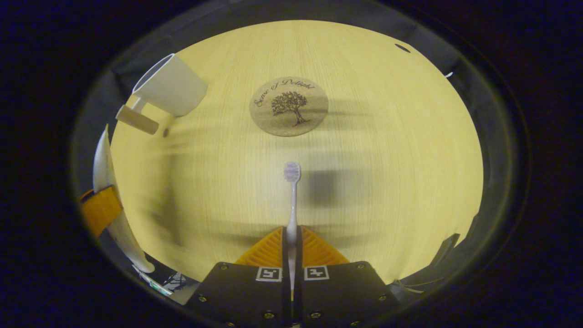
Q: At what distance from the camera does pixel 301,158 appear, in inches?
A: 6.1 in
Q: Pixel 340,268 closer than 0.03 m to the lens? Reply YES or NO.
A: NO
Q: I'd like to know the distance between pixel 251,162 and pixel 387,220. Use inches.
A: 7.1 in
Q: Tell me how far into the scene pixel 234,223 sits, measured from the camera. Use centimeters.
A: 15.2 cm
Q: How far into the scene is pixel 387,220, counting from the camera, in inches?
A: 5.4 in
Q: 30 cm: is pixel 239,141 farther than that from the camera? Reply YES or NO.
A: NO
